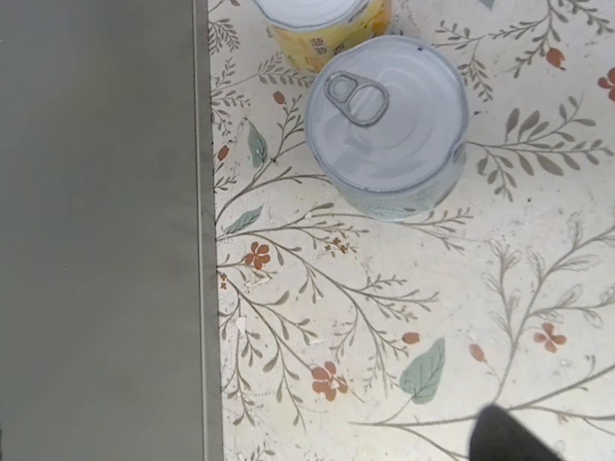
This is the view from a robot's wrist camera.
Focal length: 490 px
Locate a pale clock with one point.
Not found.
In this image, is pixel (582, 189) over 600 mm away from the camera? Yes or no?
No.
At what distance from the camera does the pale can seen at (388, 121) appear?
233 mm.
